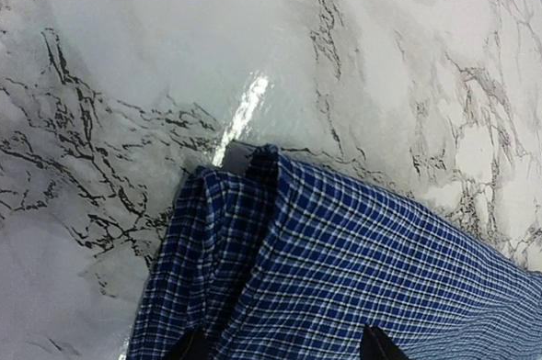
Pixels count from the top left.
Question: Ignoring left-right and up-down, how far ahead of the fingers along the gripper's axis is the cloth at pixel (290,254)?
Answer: 1.5cm

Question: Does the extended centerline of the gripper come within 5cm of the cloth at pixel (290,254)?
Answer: Yes

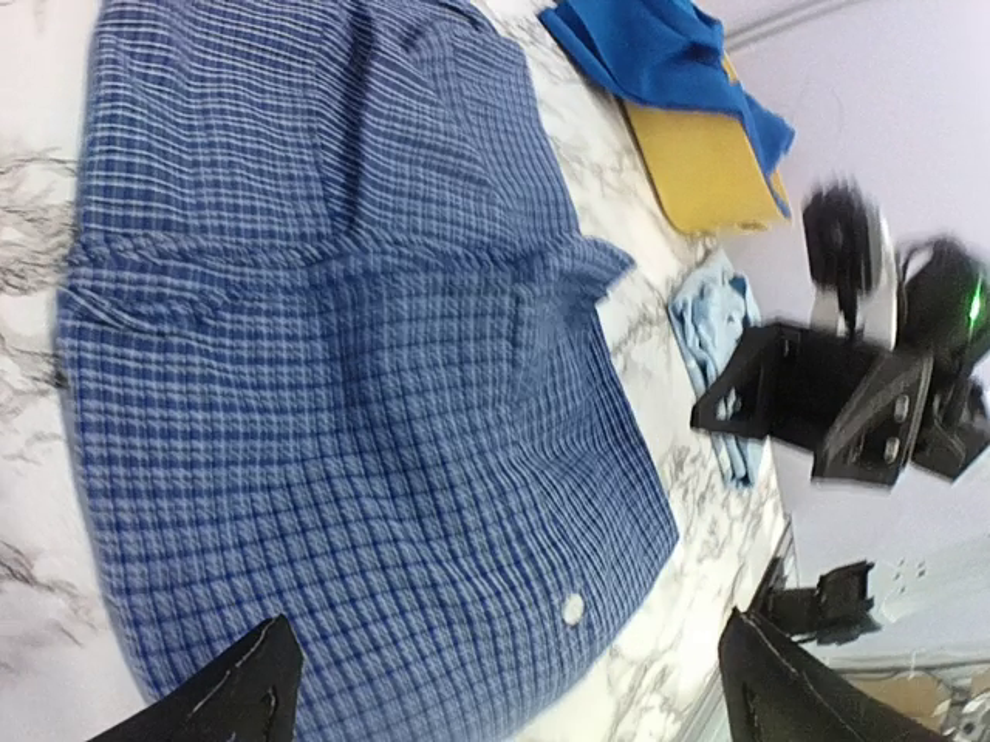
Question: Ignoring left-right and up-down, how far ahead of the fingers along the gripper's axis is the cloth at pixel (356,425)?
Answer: 10.5cm

